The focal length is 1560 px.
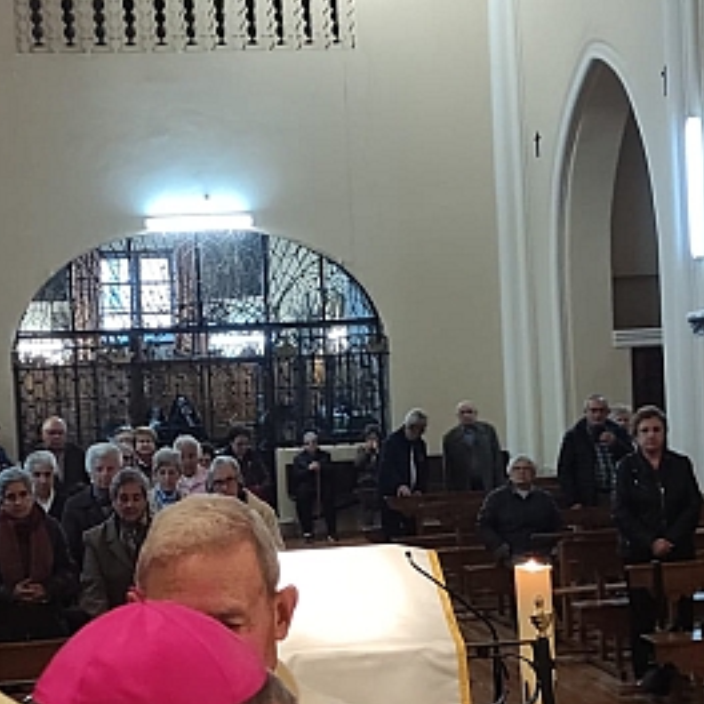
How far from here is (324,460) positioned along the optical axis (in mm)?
15103

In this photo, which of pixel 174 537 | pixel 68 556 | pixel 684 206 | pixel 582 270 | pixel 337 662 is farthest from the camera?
pixel 582 270

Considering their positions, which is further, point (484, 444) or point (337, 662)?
point (484, 444)

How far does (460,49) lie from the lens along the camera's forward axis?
17.6m

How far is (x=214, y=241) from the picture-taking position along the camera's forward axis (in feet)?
56.3

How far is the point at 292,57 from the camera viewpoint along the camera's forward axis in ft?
56.7

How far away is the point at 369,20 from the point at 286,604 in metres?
15.6

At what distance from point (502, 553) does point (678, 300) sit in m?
4.49

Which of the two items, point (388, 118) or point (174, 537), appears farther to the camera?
point (388, 118)

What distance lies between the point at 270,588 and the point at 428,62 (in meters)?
15.7

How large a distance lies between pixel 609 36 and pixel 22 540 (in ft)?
29.7

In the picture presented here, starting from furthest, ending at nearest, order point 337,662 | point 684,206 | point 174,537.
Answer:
point 684,206
point 337,662
point 174,537

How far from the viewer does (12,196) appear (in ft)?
54.6

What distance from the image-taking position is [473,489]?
1377cm

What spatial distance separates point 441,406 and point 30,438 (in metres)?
4.54

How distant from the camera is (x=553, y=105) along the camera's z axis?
16.3m

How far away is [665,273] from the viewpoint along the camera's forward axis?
43.6 feet

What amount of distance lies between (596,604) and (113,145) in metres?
9.75

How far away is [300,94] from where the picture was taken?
17284mm

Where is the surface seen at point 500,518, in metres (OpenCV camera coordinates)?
(0.88, 1.00, 9.33)

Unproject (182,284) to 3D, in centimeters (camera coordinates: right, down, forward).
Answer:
(-185, -74, 1708)

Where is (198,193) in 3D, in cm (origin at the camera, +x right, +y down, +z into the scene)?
(-166, -171, 1702)

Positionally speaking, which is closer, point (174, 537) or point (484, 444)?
point (174, 537)
